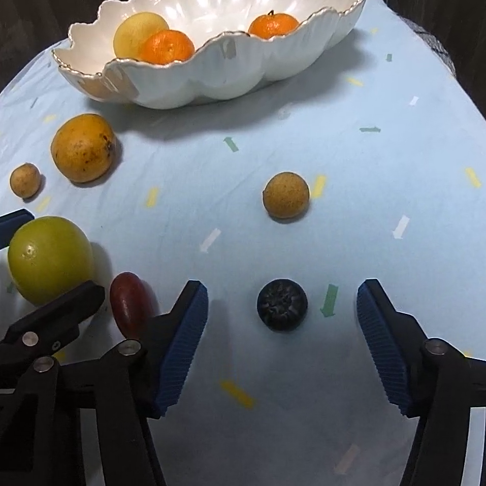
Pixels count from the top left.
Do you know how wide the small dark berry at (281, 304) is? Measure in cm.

2.1

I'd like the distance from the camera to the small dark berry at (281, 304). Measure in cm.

12.2

